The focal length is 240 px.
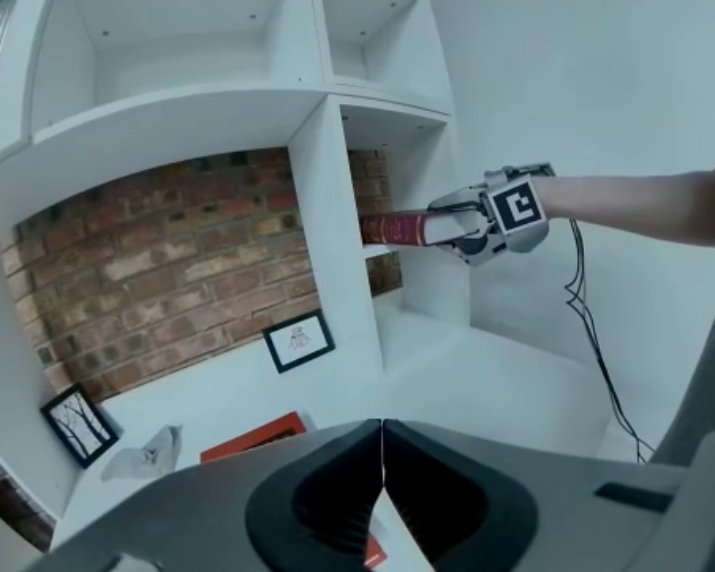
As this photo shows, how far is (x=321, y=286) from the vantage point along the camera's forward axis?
56.1 centimetres

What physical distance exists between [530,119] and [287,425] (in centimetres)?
96.4

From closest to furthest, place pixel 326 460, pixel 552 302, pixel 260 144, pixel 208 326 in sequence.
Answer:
pixel 326 460 < pixel 260 144 < pixel 208 326 < pixel 552 302

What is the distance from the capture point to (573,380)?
1.027 ft

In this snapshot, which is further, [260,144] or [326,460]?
[260,144]

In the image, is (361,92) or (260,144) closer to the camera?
(361,92)

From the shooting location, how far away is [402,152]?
1.876ft

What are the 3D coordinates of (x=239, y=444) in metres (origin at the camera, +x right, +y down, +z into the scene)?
(-0.181, 0.234, 0.298)

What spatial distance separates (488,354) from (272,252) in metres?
0.57

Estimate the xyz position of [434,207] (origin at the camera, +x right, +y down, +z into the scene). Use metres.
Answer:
(0.119, -0.125, 0.358)

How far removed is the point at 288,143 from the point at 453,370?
0.60 meters

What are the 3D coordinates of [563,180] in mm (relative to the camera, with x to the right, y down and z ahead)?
(227, -123, 203)

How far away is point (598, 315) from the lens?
1.677ft

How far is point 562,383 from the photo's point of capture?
1.037 feet

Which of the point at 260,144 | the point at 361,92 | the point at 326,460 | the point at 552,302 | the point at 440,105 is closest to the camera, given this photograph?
the point at 326,460

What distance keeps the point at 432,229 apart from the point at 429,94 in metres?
0.37

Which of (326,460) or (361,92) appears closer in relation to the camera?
(326,460)

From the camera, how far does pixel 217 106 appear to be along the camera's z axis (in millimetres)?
270

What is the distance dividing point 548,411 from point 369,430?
0.37 meters

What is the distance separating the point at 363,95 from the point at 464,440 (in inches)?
17.66

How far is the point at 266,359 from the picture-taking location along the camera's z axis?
0.54m

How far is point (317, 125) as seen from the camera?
1.193 feet

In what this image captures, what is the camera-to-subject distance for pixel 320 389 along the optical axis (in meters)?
0.46
